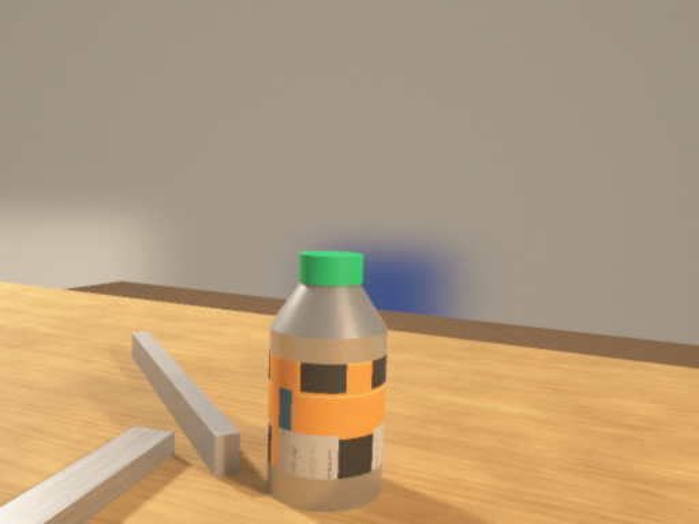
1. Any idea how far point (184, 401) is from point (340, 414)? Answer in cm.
13.0cm
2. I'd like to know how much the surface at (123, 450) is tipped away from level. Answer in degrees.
0 deg
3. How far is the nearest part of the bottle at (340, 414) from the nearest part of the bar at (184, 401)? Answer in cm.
1.6cm
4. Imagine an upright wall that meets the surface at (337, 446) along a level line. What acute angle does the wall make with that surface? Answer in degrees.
0 deg
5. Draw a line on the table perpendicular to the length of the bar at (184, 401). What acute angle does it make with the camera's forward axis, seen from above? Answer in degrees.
64 deg
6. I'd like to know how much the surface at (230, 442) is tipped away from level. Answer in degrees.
89 deg
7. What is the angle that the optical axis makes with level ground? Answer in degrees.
6 deg
